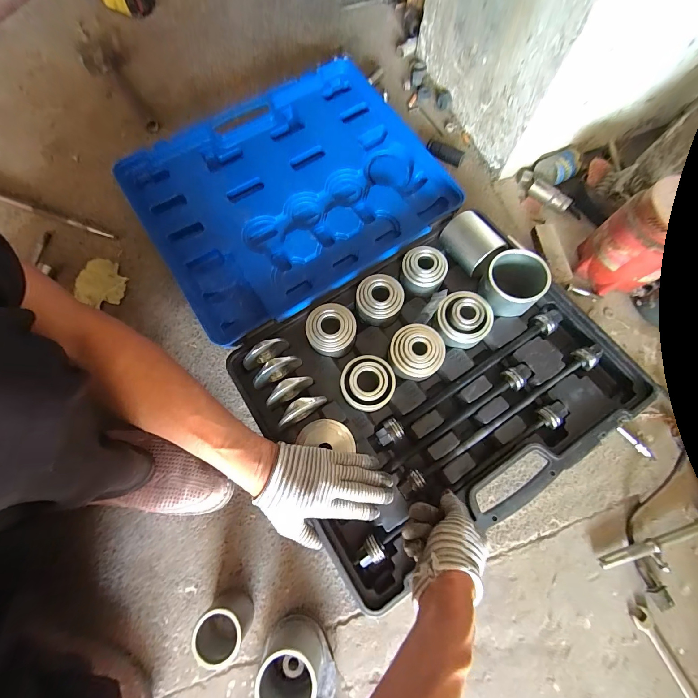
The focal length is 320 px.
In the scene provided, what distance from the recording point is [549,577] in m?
0.43

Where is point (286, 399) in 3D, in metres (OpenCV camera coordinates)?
(-0.094, 0.075, 0.474)

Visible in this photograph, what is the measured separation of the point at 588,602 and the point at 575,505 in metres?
0.12

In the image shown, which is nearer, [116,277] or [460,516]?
[460,516]

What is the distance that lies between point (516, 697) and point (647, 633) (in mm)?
189

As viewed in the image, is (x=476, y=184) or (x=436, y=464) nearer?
(x=436, y=464)

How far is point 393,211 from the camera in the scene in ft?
1.91

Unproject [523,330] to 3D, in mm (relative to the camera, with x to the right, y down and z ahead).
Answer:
(268, -28, 489)

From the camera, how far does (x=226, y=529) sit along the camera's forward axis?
452 millimetres

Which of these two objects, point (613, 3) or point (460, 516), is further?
point (613, 3)

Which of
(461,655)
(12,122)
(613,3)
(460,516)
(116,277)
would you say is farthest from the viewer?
(12,122)

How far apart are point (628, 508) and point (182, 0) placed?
1.37 m

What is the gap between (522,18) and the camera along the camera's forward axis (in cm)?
48.1

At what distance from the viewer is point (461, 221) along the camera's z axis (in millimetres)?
510

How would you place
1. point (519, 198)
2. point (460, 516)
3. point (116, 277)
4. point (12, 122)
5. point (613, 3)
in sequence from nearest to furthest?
1. point (460, 516)
2. point (613, 3)
3. point (116, 277)
4. point (519, 198)
5. point (12, 122)

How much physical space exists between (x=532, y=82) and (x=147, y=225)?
667 millimetres

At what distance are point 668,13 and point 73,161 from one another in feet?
3.32

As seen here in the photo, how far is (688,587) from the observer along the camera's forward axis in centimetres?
42.5

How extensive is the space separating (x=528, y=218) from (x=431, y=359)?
38.4 cm

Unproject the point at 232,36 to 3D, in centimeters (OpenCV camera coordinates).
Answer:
(-27.0, -72.7, 73.7)

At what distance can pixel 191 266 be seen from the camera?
54.2 cm

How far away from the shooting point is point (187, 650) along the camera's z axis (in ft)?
1.35

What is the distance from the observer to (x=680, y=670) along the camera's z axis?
1.305 ft
